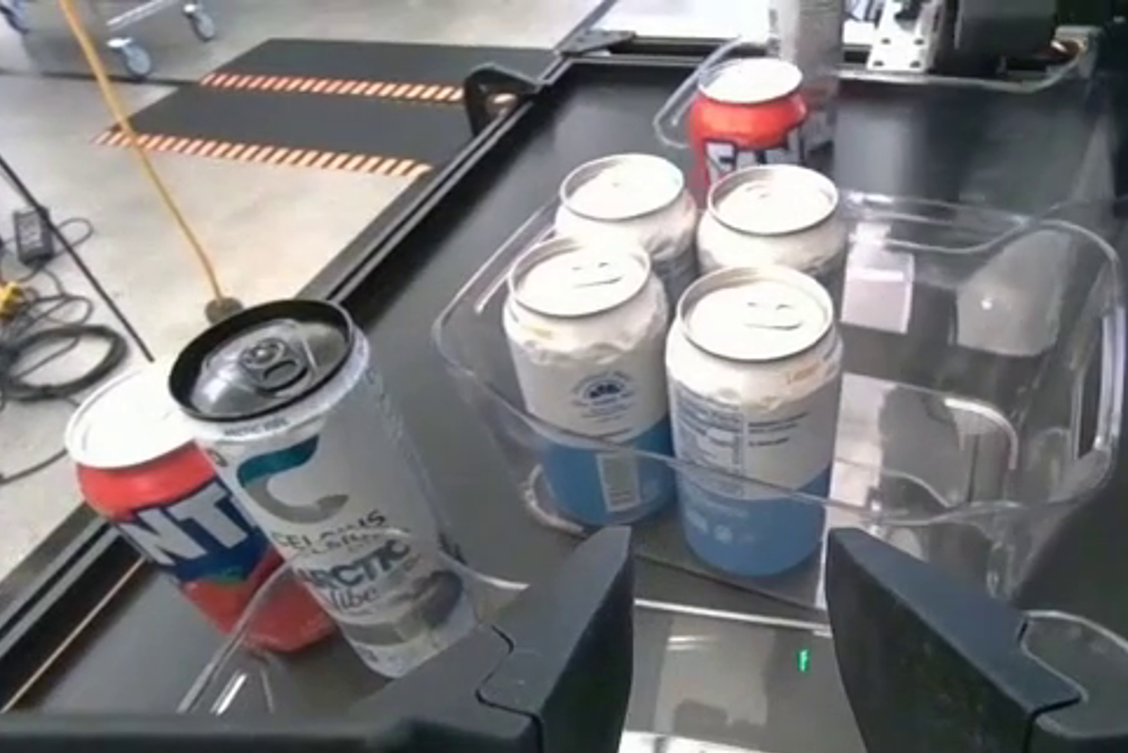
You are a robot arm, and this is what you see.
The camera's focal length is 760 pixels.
Operator: If a lamp at the camera lit two equally pale objects, which would get less light, the red can at <746, 118> or the tall silver can at <277, 385>?
Robot: the red can
Operator: Which way, rightward or leftward in the camera's view, must the tall silver can at <277, 385> be slid to knock into the red can at <746, 118>?
Robot: rightward
Operator: A shout from the camera bounces off each object. Which of the red can at <746, 118> or the tall silver can at <277, 385> sends its echo back slower?
Robot: the red can
Operator: Cropping away the half of the image without the tall silver can at <277, 385>, which half would be kept, right or left?
Robot: left
